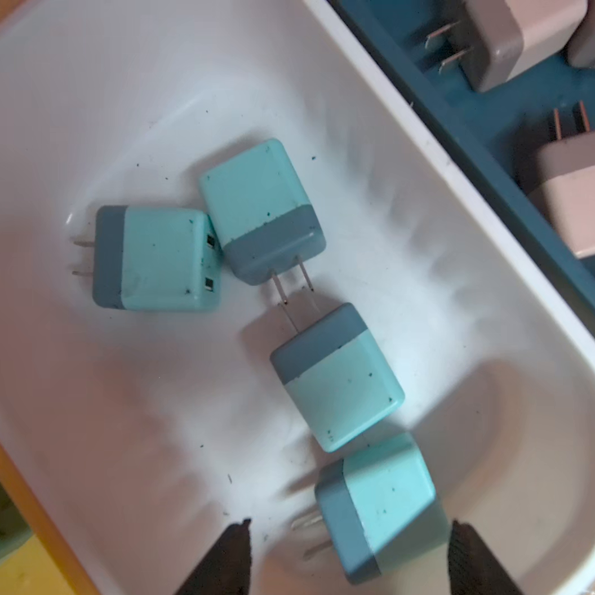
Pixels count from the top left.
1. At what distance from the camera does the white tray @ (x=32, y=88) appear? Measure in m. Return JSON.
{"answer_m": 0.141}
2. narrower than 0.1 m, the teal plug @ (x=383, y=502)? Return JSON.
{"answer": true}
3. Tell me the distance between the white tray @ (x=32, y=88) and the teal plug @ (x=383, y=502). Measure in m. Return JSON.
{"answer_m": 0.199}
4. Say the depth of the teal plug @ (x=383, y=502). Measure in m. Return JSON.
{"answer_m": 0.151}
